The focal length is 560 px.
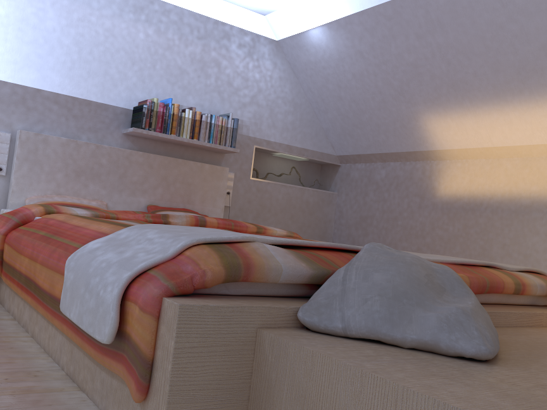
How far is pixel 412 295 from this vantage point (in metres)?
1.39

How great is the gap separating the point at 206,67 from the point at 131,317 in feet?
11.8

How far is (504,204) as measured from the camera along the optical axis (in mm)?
4041

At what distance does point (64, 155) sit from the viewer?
153 inches

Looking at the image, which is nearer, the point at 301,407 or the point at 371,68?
the point at 301,407

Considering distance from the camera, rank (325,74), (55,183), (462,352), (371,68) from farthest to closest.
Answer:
(325,74), (371,68), (55,183), (462,352)

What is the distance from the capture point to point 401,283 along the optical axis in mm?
1421

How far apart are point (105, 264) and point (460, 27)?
3024mm

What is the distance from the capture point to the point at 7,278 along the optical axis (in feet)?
8.42

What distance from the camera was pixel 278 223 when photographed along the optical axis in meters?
5.10

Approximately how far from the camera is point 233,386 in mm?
1299

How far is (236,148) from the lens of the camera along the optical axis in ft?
15.8

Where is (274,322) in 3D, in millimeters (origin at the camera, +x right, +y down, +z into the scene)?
(2, 284, 1361)

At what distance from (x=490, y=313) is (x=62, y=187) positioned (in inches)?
119

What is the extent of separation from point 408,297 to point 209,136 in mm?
3259

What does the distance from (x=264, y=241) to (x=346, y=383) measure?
600 millimetres

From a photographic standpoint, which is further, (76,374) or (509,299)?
(509,299)

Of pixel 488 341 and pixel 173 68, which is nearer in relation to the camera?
pixel 488 341

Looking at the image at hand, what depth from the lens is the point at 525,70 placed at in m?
3.55

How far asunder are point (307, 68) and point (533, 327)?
3.44m

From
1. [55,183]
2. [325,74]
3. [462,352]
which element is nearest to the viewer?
[462,352]

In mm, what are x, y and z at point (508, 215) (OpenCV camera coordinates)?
(1660, 73, 4009)

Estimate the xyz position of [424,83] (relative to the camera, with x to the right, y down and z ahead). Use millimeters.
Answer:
(1113, -895, 4168)
